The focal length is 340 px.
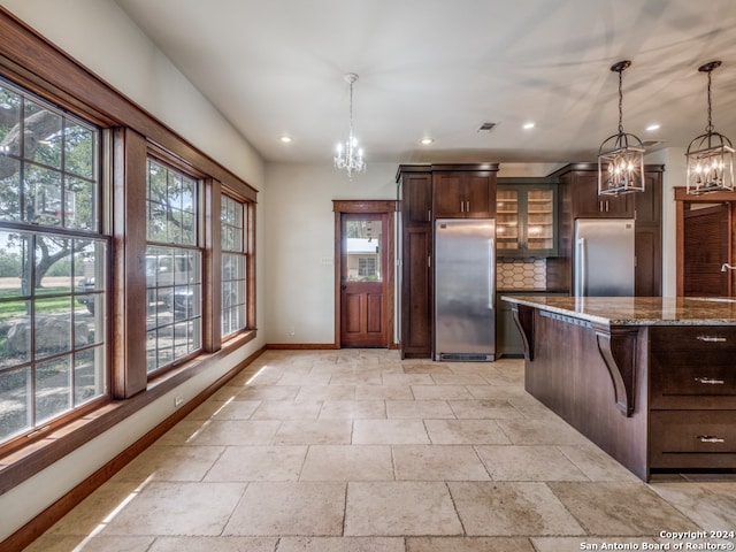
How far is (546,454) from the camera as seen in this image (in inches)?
88.4

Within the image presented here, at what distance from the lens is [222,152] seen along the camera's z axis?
11.6 ft

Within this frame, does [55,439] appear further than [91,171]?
No

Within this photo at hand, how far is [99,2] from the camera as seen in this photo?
6.26 ft

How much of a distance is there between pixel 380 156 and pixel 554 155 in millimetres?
2468

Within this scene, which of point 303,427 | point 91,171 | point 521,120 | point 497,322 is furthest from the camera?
point 497,322

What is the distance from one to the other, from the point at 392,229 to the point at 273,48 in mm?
3028

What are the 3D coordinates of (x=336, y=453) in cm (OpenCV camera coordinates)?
(-21, 118, 226)

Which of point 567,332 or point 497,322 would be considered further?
point 497,322

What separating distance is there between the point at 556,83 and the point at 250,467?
12.2 feet

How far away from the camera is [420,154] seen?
475cm

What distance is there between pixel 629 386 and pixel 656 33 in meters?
2.29

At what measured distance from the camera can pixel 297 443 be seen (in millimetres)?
2393

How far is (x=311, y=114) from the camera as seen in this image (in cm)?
348

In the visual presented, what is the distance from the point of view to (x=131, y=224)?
7.13 ft

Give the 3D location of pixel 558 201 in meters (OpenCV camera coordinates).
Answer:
(2.68, -1.04, 4.80)

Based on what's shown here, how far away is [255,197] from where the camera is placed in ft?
15.0

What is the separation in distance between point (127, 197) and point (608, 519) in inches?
126

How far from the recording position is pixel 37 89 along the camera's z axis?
1611mm

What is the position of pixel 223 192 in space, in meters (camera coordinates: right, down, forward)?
(-1.63, -0.94, 3.85)

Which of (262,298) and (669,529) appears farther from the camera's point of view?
(262,298)

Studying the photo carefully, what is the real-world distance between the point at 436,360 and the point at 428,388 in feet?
3.42

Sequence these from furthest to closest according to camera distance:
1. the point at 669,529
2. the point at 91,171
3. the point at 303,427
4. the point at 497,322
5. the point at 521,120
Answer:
1. the point at 497,322
2. the point at 521,120
3. the point at 303,427
4. the point at 91,171
5. the point at 669,529
